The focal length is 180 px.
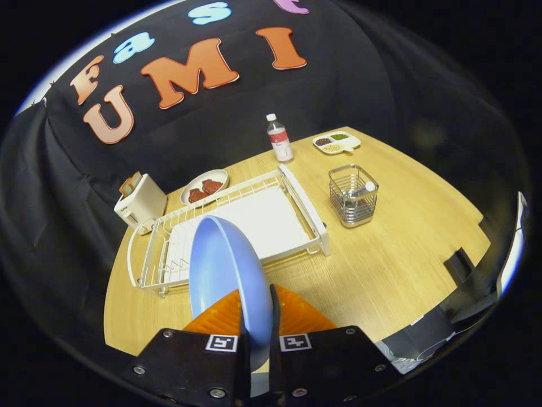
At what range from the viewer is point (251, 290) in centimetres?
9.6

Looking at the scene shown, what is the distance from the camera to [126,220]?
489mm

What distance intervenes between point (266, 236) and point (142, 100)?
0.777 meters

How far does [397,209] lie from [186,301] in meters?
0.492

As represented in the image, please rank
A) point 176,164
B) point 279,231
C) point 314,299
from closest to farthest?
point 314,299
point 279,231
point 176,164

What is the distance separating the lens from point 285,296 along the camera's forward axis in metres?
0.113

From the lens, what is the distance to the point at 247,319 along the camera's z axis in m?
0.082

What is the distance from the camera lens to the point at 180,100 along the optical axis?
0.564 meters

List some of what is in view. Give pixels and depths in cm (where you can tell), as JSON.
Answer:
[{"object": "white dish rack", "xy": [286, 217], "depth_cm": 41.4}, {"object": "bottle", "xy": [279, 138], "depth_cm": 54.9}, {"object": "blue plate", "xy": [224, 272]}, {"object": "worktop", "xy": [400, 265], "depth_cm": 23.0}, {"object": "wire basket", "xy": [353, 196]}]

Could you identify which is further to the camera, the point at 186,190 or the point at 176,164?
the point at 176,164

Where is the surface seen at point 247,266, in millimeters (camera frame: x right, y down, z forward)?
(-14, 46, 110)

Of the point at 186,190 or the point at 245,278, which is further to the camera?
the point at 186,190

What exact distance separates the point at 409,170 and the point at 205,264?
1.841 ft

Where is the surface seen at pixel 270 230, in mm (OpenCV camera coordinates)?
(-1, 67, 398)

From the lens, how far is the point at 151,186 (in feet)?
1.853

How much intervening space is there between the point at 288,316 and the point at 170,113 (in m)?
0.825

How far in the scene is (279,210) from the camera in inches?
17.22

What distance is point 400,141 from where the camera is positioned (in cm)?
78.0
